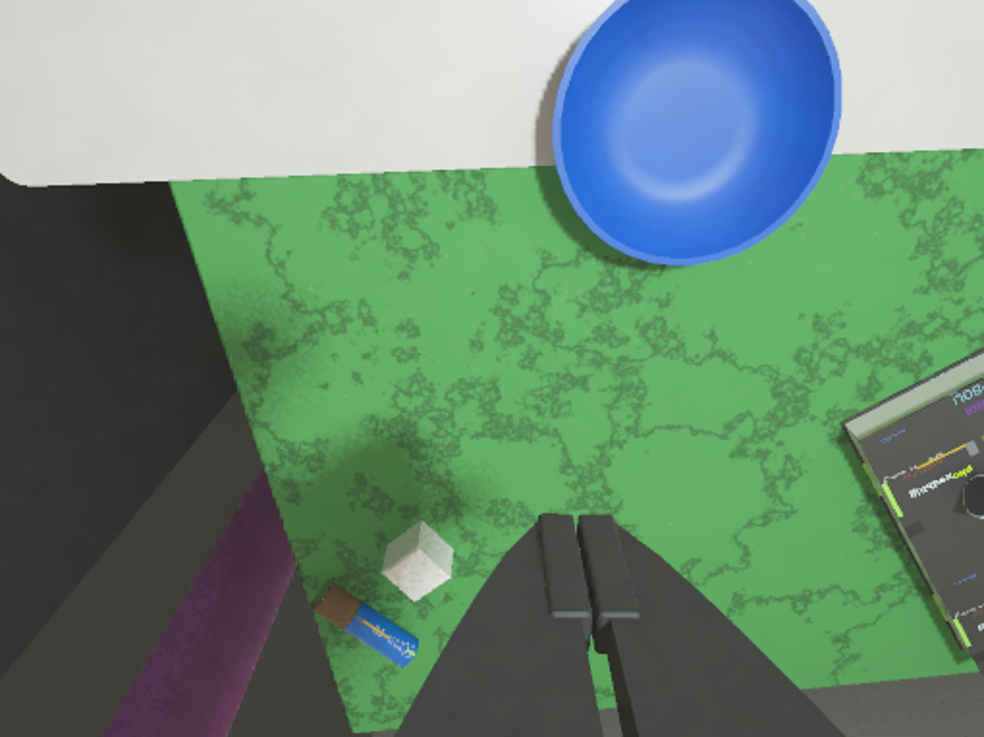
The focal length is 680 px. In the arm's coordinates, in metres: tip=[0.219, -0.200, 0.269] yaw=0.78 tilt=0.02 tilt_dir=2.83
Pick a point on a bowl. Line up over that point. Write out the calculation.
Bowl: pixel (697, 112)
Spot straight below the gripper: (523, 251)
Offset right in the picture ≈ 0.070 m
Offset up in the picture ≈ 0.060 m
Picture right, in the arm's axes = (cos(yaw), sin(yaw)) = (cos(0.78), sin(0.78)) = (0.711, 0.703)
Picture up, in the arm's axes = (-sin(yaw), cos(yaw)) = (-0.703, 0.711)
Move = offset right × picture right + offset up × picture up = 0.070 × (0.711, 0.703) + 0.060 × (-0.703, 0.711) = (0.008, 0.092) m
Goal = tip + move = (0.219, -0.200) + (0.008, 0.092) = (0.227, -0.108) m
Distance to move = √(0.008² + 0.092²) = 0.092 m
Already lined up (within 0.02 m)? 0.092 ≥ 0.02, so no
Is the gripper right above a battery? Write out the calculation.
Battery: pixel (365, 624)
Spot straight below the gripper: (523, 251)
Offset right in the picture ≈ -0.084 m
Offset up in the picture ≈ -0.210 m
Picture right, in the arm's axes = (cos(yaw), sin(yaw)) = (cos(0.78), sin(0.78)) = (0.711, 0.703)
Picture up, in the arm's axes = (-sin(yaw), cos(yaw)) = (-0.703, 0.711)
Move = offset right × picture right + offset up × picture up = -0.084 × (0.711, 0.703) + (-0.210) × (-0.703, 0.711) = (0.088, -0.208) m
Goal = tip + move = (0.219, -0.200) + (0.088, -0.208) = (0.307, -0.408) m
Distance to move = √(0.088² + (-0.208)²) = 0.226 m
Lined up (within 0.02 m)? 0.226 ≥ 0.02, so no
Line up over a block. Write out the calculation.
Block: pixel (417, 562)
Spot straight below the gripper: (523, 251)
Offset right in the picture ≈ -0.052 m
Offset up in the picture ≈ -0.158 m
Picture right, in the arm's axes = (cos(yaw), sin(yaw)) = (cos(0.78), sin(0.78)) = (0.711, 0.703)
Picture up, in the arm's axes = (-sin(yaw), cos(yaw)) = (-0.703, 0.711)
Move = offset right × picture right + offset up × picture up = -0.052 × (0.711, 0.703) + (-0.158) × (-0.703, 0.711) = (0.074, -0.149) m
Goal = tip + move = (0.219, -0.200) + (0.074, -0.149) = (0.293, -0.349) m
Distance to move = √(0.074² + (-0.149)²) = 0.166 m
Already lined up (within 0.02 m)? 0.166 ≥ 0.02, so no
